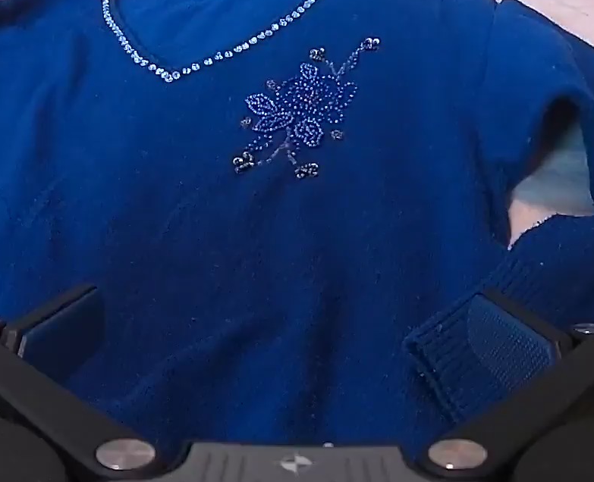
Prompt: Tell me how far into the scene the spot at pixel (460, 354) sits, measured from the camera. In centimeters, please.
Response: Around 16.1 cm.

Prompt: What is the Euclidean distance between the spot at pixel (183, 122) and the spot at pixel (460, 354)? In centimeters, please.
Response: Approximately 19.0 cm.

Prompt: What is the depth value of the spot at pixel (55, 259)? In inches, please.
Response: Roughly 9.2 in.

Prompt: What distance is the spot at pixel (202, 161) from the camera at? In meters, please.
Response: I'd say 0.264 m.

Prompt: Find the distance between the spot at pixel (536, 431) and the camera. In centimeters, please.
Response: The camera is 6.3 cm from the spot at pixel (536, 431).

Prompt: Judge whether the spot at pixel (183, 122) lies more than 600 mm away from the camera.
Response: no

